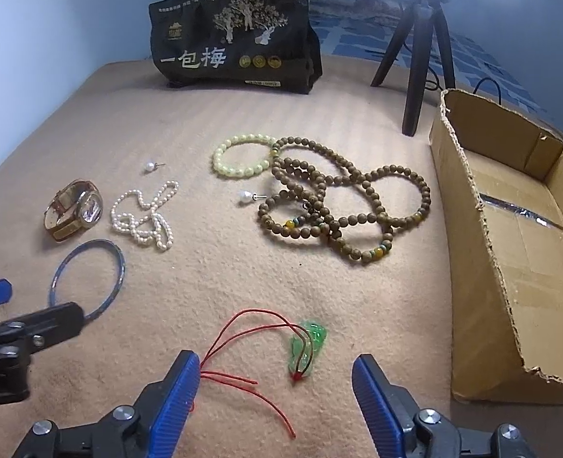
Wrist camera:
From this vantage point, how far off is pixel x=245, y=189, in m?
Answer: 0.229
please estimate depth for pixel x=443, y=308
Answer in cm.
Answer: 15.6
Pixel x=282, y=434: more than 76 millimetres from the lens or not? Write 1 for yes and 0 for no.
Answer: 1
